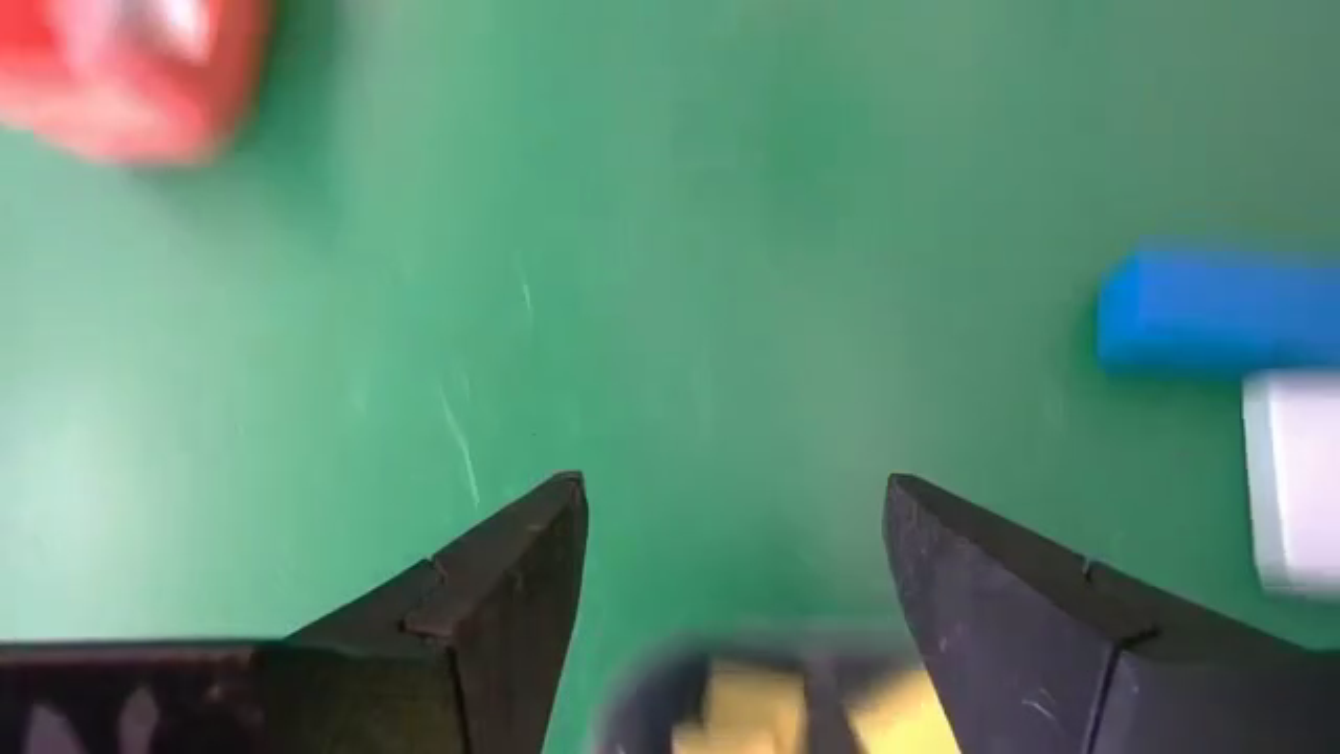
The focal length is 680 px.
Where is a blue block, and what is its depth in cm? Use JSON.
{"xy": [1230, 315], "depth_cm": 20.2}
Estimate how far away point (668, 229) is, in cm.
26.7
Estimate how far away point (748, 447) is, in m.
0.24
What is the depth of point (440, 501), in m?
0.25
